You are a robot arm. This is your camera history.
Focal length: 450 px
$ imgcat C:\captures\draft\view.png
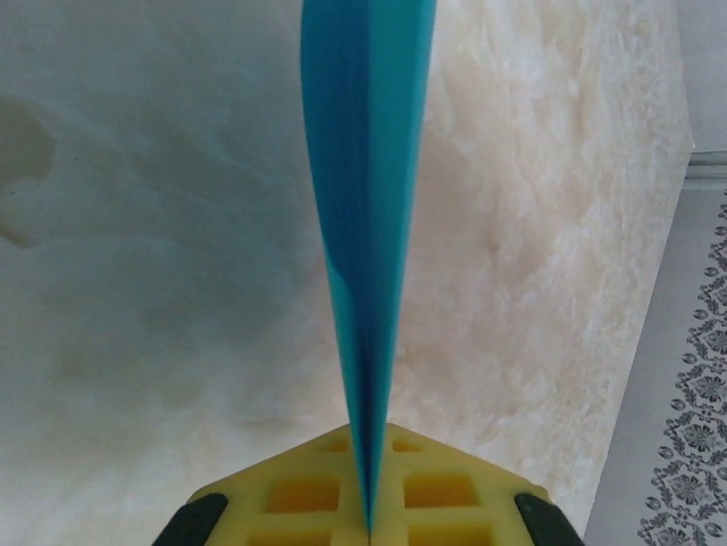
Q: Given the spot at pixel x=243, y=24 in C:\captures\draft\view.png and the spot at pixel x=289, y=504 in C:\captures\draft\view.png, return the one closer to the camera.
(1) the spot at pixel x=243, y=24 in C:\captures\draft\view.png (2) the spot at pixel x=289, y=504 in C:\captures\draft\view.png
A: (2) the spot at pixel x=289, y=504 in C:\captures\draft\view.png
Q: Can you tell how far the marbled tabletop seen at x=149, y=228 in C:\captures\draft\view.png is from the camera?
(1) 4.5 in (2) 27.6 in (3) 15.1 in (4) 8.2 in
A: (1) 4.5 in
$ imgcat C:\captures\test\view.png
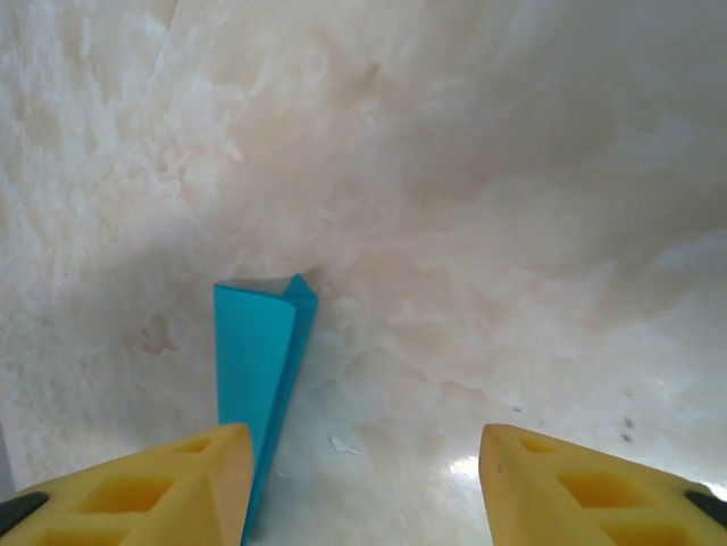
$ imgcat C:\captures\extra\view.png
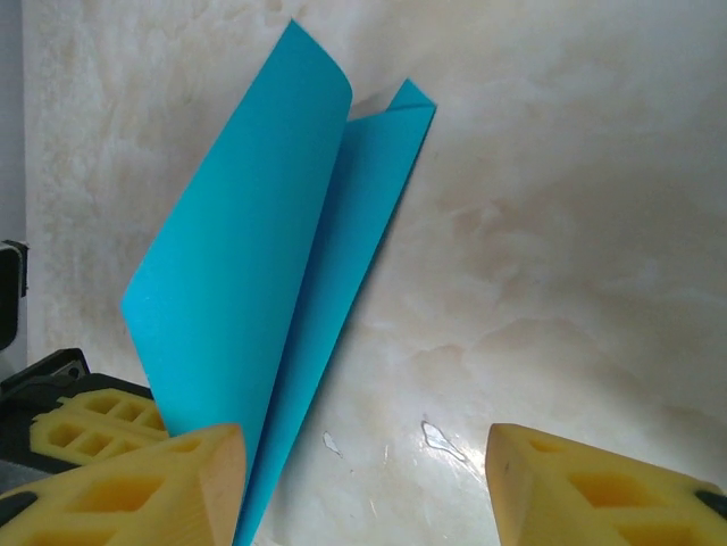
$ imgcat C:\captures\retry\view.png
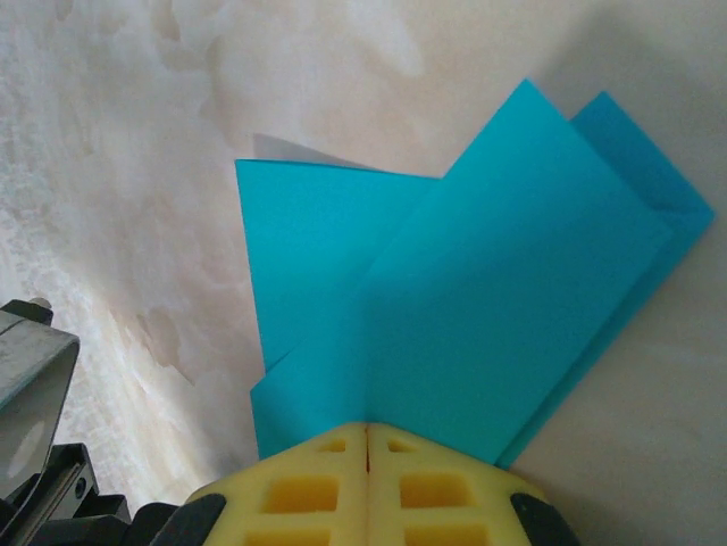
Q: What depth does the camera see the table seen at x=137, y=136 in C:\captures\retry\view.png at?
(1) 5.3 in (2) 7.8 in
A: (1) 5.3 in
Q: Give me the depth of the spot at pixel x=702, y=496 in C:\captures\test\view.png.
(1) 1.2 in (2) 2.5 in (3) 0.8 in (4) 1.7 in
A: (2) 2.5 in
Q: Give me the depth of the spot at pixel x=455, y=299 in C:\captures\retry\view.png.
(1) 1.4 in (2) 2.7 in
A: (2) 2.7 in
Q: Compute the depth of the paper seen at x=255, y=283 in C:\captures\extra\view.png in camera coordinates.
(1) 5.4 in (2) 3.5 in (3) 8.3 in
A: (1) 5.4 in
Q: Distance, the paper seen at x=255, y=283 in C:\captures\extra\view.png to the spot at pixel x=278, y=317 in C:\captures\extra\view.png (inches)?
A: 0.6 in.
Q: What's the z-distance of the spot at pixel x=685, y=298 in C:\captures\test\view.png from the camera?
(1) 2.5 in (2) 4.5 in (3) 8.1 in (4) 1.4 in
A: (2) 4.5 in
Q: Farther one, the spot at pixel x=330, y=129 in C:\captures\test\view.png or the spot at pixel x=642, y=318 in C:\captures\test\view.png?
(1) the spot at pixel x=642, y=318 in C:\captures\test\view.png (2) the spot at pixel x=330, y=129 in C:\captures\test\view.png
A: (2) the spot at pixel x=330, y=129 in C:\captures\test\view.png
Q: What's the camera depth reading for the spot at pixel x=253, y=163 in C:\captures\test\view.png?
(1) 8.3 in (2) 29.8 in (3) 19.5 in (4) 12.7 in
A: (1) 8.3 in
